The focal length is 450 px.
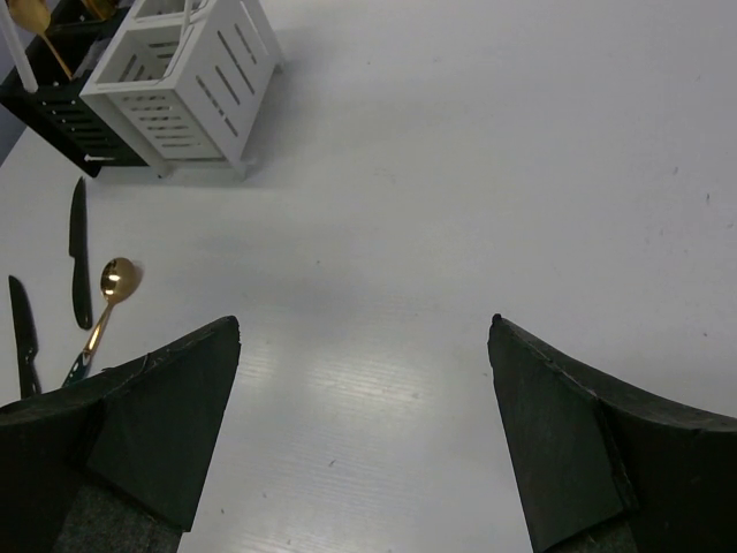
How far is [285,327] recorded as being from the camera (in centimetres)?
41.0

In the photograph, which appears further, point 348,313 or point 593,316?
point 348,313

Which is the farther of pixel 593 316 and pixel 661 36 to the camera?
pixel 661 36

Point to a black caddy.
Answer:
(52, 110)

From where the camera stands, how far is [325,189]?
0.470 metres

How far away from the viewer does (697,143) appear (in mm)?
403

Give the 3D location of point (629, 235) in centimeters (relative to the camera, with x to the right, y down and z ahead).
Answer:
(21.2, -3.3, 37.9)

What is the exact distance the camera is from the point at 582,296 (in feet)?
1.199

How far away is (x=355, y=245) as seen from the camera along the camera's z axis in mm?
432

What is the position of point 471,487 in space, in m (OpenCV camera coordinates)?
(0.067, 0.154, 0.323)

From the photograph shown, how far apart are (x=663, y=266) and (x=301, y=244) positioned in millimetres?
319

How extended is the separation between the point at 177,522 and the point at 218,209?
1.394ft

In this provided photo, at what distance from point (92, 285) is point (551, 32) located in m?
0.574

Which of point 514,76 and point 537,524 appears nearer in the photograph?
point 537,524

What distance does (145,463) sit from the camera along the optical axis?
91mm

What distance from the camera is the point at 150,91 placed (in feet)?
1.295

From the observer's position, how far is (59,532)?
0.070m

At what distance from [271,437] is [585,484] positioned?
330 millimetres
